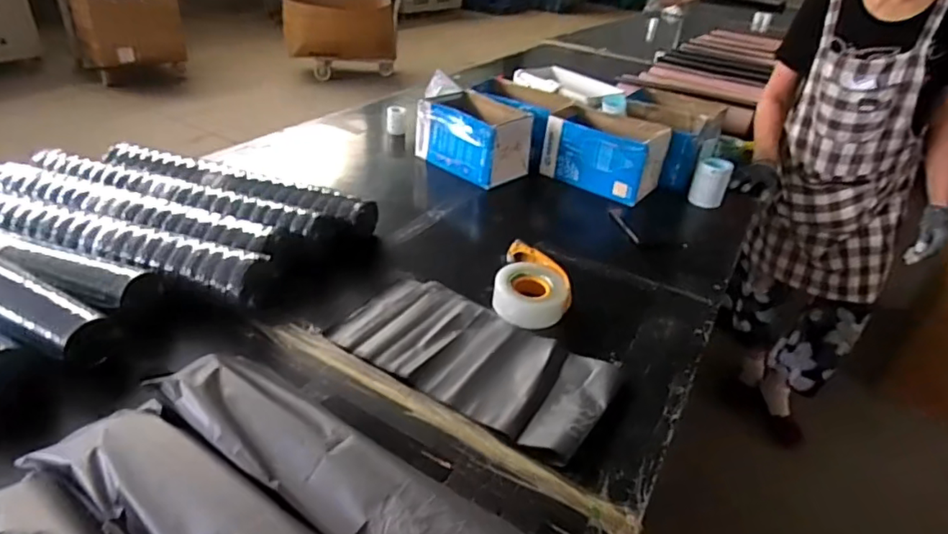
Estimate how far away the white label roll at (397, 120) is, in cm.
162.1
